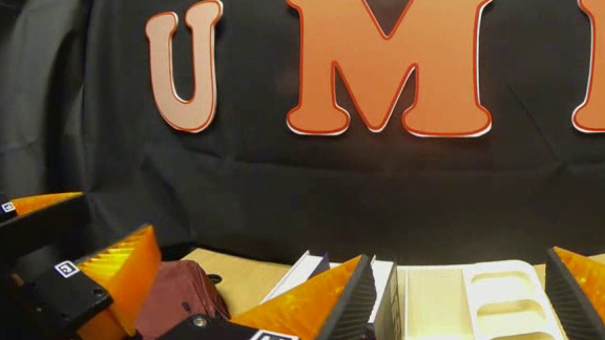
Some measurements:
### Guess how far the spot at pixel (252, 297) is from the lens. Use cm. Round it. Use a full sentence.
The camera sees the spot at pixel (252, 297) at a depth of 70 cm.

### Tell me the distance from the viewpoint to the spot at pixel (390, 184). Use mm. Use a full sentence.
Seen from the camera, the spot at pixel (390, 184) lies at a depth of 590 mm.

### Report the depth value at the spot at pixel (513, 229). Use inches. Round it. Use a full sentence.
The camera is separated from the spot at pixel (513, 229) by 21 in.

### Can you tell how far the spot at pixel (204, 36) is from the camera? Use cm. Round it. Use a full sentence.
The distance from the camera to the spot at pixel (204, 36) is 63 cm.

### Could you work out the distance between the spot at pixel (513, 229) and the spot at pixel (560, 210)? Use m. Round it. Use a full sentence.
The spot at pixel (560, 210) lies at a distance from the spot at pixel (513, 229) of about 0.10 m.

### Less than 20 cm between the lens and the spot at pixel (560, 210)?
no

